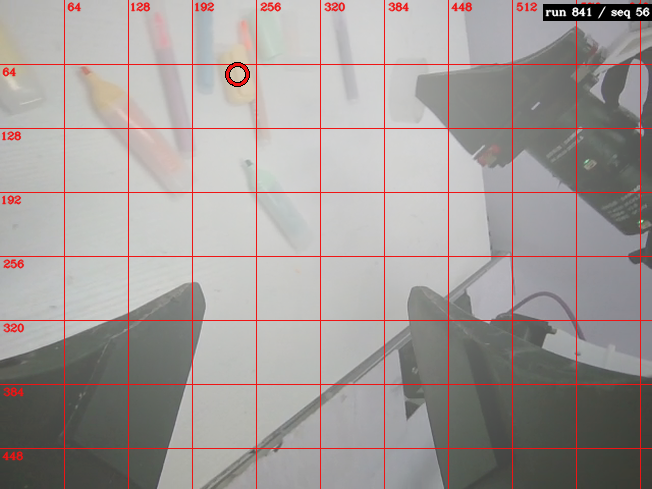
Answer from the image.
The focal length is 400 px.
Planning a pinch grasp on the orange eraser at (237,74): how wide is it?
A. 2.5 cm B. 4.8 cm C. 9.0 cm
A
